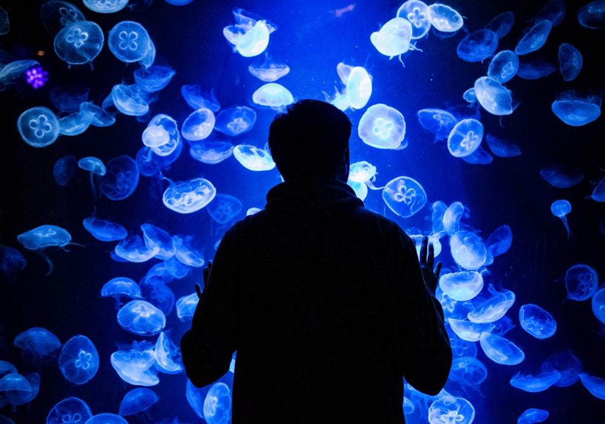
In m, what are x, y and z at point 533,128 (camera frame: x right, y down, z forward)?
(2.10, -0.76, 3.78)

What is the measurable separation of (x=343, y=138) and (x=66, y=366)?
3392 millimetres

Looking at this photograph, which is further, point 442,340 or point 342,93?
point 342,93

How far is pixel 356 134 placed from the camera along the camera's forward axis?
12.1 feet

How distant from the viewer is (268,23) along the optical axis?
12.0ft

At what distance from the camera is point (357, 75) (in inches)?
142

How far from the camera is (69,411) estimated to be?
11.7 ft

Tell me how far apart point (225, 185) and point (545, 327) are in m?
3.14

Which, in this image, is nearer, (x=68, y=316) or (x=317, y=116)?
(x=317, y=116)

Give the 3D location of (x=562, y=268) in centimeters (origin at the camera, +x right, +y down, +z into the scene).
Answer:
(235, 51, 376)

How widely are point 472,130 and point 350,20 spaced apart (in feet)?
4.79

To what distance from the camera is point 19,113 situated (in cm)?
360

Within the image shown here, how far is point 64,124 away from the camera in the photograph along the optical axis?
3607 mm

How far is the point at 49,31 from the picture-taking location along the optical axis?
359 centimetres

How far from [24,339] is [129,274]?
3.36 feet

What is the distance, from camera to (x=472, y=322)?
369cm

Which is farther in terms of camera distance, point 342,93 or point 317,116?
point 342,93

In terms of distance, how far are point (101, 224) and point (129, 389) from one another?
146cm

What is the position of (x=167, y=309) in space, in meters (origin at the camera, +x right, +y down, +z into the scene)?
(-1.20, 0.87, 3.70)

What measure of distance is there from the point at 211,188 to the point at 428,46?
7.65 ft

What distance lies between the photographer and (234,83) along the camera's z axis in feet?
12.1
